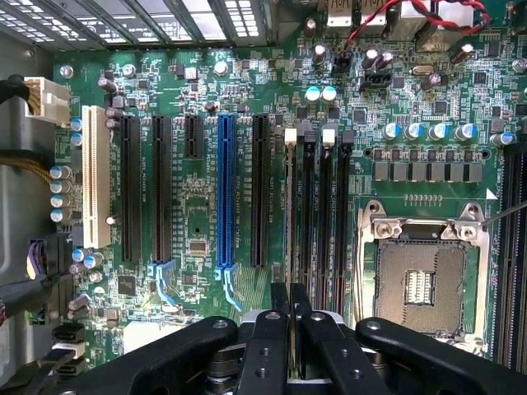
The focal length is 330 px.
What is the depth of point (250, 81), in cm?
19.6
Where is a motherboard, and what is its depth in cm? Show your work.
Pixel: (236, 170)
Opposite edges: (52, 189), (502, 178)
Apparent size = √((502 − 52)² + (189 − 178)²) = 450 px
Actual size ≈ 27.1 cm
Depth = focal length × actual size ÷ apparent size = 330 × 27.1 ÷ 450 = 19.9 cm
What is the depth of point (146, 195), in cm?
20.5
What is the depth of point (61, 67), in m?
0.206
